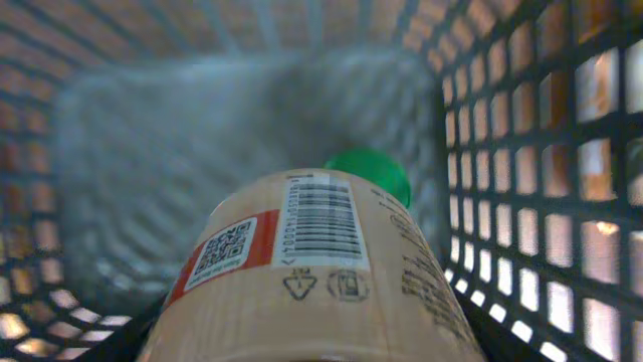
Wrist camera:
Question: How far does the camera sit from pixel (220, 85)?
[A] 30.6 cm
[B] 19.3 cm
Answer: [A]

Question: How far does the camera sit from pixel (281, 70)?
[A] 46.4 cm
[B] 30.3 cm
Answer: [B]

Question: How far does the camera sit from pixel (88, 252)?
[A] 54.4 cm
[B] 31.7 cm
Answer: [B]

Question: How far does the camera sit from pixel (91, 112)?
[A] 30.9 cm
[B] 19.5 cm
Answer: [A]

